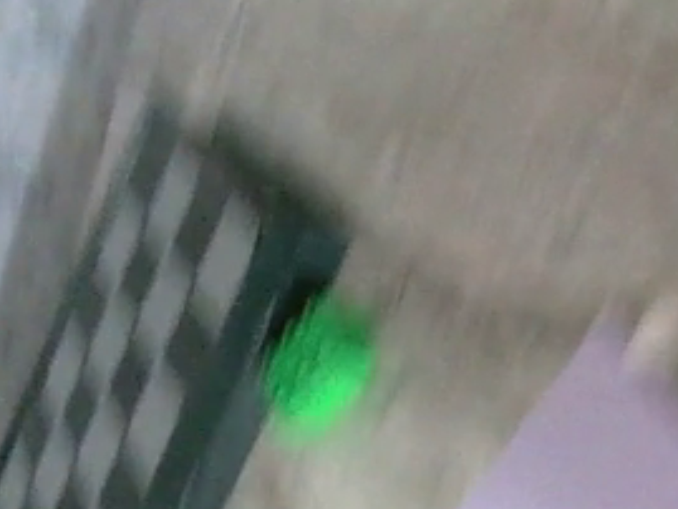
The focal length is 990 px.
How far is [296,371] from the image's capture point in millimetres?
406

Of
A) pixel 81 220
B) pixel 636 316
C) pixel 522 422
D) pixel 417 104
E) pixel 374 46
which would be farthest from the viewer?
pixel 81 220

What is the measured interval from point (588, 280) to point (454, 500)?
0.299ft

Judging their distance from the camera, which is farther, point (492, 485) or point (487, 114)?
point (487, 114)

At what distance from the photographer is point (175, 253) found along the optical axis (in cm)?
48.6

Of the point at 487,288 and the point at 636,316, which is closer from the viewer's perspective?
the point at 636,316

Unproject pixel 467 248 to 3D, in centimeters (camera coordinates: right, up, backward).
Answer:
(4.9, 0.2, -37.3)

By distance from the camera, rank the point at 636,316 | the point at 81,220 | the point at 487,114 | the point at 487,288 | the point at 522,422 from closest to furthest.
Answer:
1. the point at 636,316
2. the point at 522,422
3. the point at 487,288
4. the point at 487,114
5. the point at 81,220

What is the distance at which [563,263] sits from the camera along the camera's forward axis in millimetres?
328

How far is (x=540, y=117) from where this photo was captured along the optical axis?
0.360 metres

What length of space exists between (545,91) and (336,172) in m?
0.134

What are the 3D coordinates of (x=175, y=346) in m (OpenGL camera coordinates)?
(-0.072, -0.042, -0.459)

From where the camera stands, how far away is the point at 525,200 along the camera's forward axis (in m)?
0.353

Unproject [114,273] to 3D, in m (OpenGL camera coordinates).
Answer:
(-0.114, -0.011, -0.541)

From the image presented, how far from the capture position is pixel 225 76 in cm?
60.4

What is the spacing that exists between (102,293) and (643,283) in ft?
1.089

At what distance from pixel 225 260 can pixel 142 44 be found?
34.5cm

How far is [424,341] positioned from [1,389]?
0.467m

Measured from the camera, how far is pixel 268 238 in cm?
42.2

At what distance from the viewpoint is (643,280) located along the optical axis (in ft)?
0.969

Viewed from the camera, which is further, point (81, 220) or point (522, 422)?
point (81, 220)

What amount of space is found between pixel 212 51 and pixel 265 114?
0.102m

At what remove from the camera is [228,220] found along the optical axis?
0.449m
